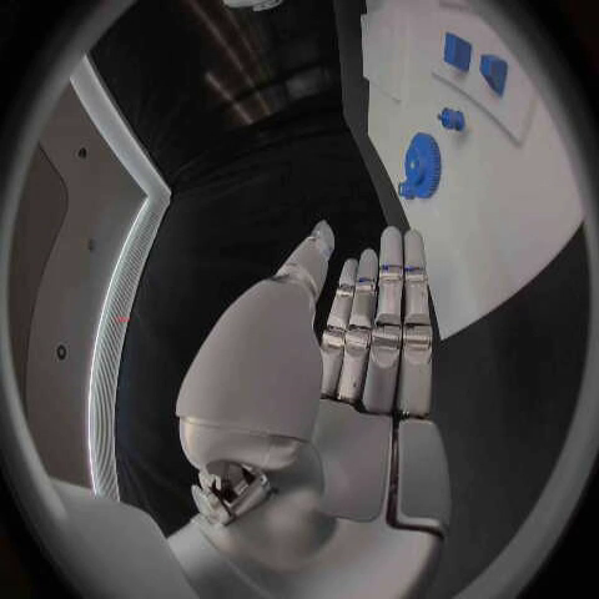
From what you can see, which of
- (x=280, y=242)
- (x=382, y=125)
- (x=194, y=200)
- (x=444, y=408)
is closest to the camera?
(x=444, y=408)

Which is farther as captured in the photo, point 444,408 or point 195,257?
point 195,257

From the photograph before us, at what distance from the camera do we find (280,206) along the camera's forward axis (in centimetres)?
87.6

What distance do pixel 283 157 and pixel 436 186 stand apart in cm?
110.0

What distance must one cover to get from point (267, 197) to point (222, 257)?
0.38 metres

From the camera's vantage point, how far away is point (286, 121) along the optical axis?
892 mm

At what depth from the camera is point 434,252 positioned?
0.18m

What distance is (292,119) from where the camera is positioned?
88.0 centimetres

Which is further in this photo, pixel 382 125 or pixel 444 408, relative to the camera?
pixel 382 125

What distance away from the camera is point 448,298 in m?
0.15

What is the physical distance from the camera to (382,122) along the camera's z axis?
22.9cm

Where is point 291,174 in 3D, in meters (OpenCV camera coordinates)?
(-0.064, -0.608, 0.926)

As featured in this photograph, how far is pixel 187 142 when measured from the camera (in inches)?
36.83

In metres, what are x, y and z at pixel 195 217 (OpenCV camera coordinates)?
(-0.786, -0.487, 1.065)

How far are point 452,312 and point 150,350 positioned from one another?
1391 mm

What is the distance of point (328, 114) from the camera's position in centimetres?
84.7

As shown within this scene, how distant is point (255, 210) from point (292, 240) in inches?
12.35

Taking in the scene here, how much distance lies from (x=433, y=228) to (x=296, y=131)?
44.85 inches

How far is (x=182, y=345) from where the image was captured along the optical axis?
0.81m

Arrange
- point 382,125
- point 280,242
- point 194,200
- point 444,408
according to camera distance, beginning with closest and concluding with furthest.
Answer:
point 444,408, point 382,125, point 280,242, point 194,200

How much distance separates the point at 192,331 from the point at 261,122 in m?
1.14

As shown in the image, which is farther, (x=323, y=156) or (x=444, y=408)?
(x=323, y=156)

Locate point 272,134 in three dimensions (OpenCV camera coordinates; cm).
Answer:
(-20.2, -91.6, 96.0)
